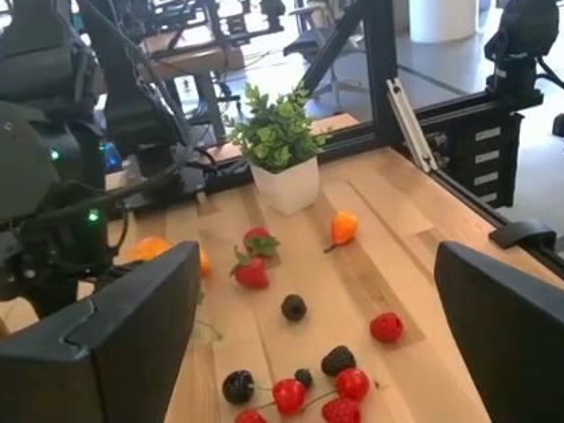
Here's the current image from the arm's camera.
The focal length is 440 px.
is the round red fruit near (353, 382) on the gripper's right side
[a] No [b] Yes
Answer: [b] Yes
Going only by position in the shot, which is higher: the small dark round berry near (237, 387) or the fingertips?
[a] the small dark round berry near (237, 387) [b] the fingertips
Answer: [b] the fingertips
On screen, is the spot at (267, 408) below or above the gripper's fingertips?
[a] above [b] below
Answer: [b] below
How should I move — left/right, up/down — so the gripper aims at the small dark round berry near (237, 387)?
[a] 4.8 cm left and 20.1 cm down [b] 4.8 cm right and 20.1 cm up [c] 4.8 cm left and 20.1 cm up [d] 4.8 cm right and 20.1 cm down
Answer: [a] 4.8 cm left and 20.1 cm down
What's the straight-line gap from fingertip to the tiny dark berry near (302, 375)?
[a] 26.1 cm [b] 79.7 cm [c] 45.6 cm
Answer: [a] 26.1 cm
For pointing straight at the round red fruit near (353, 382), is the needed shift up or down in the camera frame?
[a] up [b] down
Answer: [b] down
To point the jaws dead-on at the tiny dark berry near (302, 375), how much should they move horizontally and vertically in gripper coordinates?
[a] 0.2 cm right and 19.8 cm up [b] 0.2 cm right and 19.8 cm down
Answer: [b] 0.2 cm right and 19.8 cm down
